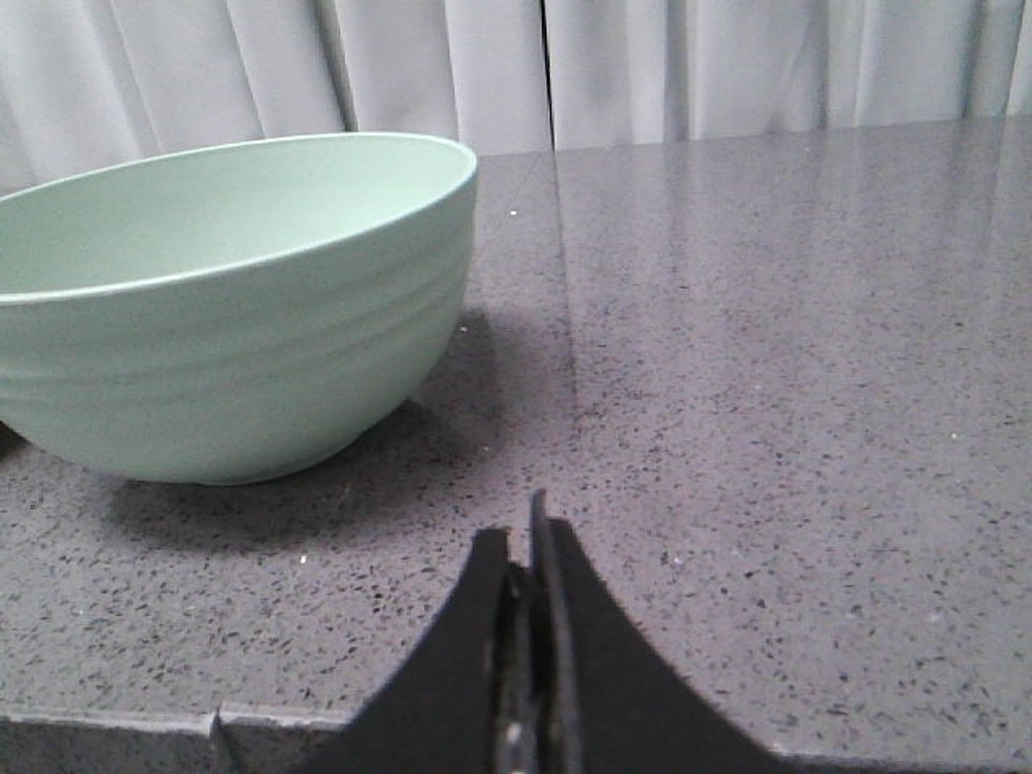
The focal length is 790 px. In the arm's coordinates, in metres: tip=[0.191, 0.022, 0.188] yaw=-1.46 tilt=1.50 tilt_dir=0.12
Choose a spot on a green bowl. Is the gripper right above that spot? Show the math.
Green bowl: at (228, 323)
Going straight down, the gripper lands: below the image
Gap right in the image ≈ -0.078 m
Gap up in the image ≈ 0.104 m
Image right, in the arm's axes = (cos(yaw), sin(yaw)) = (cos(-1.46), sin(-1.46)) = (0.111, -0.994)
Image up, in the arm's axes = (-sin(yaw), cos(yaw)) = (0.994, 0.111)
Move = gap right × image right + gap up × image up = -0.078 × (0.111, -0.994) + 0.104 × (0.994, 0.111) = (0.095, 0.089) m
Goal = tip + move = (0.191, 0.022) + (0.095, 0.089) = (0.286, 0.111) m
Distance to move = √(0.095² + 0.089²) = 0.130 m
Lined up (within 0.02 m)? 0.130 ≥ 0.02, so no
